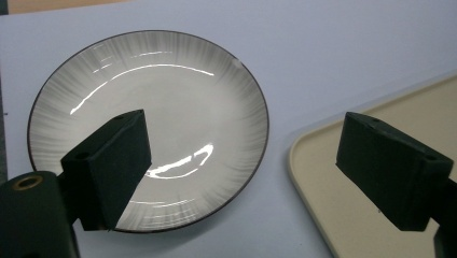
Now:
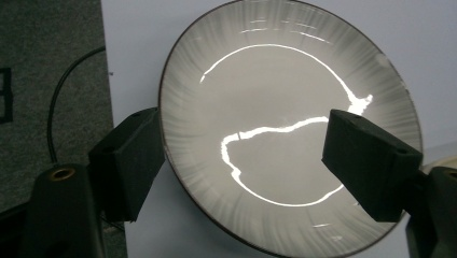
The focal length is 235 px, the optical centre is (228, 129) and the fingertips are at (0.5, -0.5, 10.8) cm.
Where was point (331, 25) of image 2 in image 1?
[193, 43]
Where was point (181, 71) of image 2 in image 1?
[57, 100]
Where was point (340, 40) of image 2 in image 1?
[205, 54]
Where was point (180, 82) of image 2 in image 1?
[58, 109]
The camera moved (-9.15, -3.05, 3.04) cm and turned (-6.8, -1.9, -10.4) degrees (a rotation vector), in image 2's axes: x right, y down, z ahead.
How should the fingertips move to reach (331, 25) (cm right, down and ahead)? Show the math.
Match in image 1: (193, 43)
Lens distortion: small
With the camera's turn undone = (193, 43) rotated by (6.8, 1.9, 10.4) degrees = (219, 6)
Disparity in x = 219 - 331 = -112 px
Pixels from centre = 219 - 228 = -9 px
Depth = (focal length · move right - pixels from centre · move ahead) / disparity = (235 · (-9.15) - (-9) · 3.04) / (-112) = (-2150.25 - (-27.36)) / (-112) = -2122.89 / (-112) = 19.0 cm
Right of the camera ≈ 8.4 cm
Down from the camera ≈ -8.5 cm
From the fingertips = (right, down, depth) - fingertips = (8.4, -8.5, 19.0) - (0.5, -0.5, 10.8) = (7.9, -8.0, 8.2) cm
Is that point where the fingertips would close? no
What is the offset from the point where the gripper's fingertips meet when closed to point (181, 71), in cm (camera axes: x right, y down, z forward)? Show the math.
Match in image 1: (57, 100)
Lens distortion: small
With the camera's turn undone = (57, 100) rotated by (6.8, 1.9, 10.4) degrees = (74, 42)
Disparity in x = 74 - 181 = -107 px
Pixels from centre = 74 - 228 = -154 px
Depth = (focal length · move right - pixels from centre · move ahead) / disparity = (235 · (-9.15) - (-154) · 3.04) / (-107) = (-2150.25 - (-468.16)) / (-107) = -1682.09 / (-107) = 15.7 cm
Right of the camera = (x - centre x) · depth / focal length = (181 - 228) · 15.7 / 235 = -3.1 cm
Down from the camera = (y - centre y) · depth / focal length = (71 - 129) · 15.7 / 235 = -3.9 cm
From the fingertips = (right, down, depth) - fingertips = (-3.1, -3.9, 15.7) - (0.5, -0.5, 10.8) = (-3.6, -3.4, 4.9) cm
Is that point where the fingertips would close? no
